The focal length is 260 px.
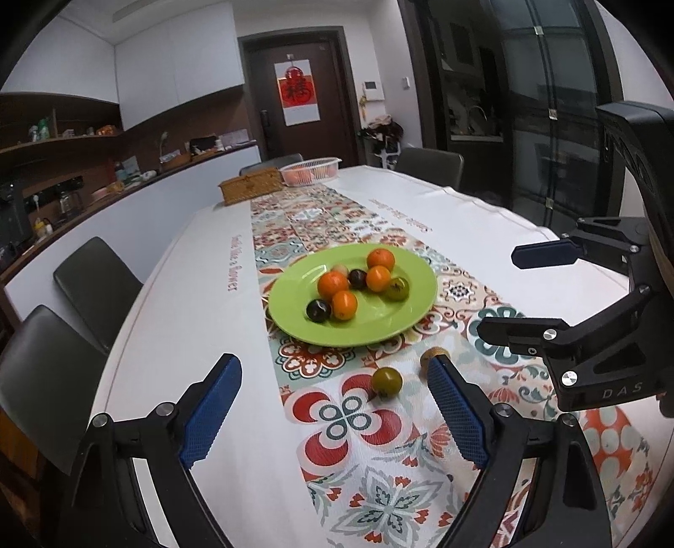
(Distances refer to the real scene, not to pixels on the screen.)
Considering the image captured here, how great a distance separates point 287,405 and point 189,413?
0.172 meters

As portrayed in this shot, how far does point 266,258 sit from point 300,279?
5.87 inches

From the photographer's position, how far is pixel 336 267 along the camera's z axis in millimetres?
358

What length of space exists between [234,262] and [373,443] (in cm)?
43.8

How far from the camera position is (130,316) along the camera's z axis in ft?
1.307

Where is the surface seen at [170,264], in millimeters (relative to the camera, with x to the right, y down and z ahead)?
(-424, -59, 576)

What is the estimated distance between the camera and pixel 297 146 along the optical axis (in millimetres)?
2206

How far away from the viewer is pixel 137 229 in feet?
4.246

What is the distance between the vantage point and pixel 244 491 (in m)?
0.153

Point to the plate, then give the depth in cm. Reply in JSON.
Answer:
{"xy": [379, 325], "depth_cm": 27.5}

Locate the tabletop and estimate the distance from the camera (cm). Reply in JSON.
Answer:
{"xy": [190, 295], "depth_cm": 42.4}

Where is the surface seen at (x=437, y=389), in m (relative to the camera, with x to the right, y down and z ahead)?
(0.045, 0.045, 0.100)

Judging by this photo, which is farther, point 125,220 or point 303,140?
point 303,140

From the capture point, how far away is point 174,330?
34.6 centimetres

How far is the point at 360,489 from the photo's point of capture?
0.491 feet

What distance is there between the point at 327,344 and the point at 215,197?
1.942 meters

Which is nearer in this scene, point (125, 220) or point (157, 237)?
point (125, 220)

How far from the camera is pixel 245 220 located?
738 millimetres

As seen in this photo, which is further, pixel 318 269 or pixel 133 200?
pixel 133 200
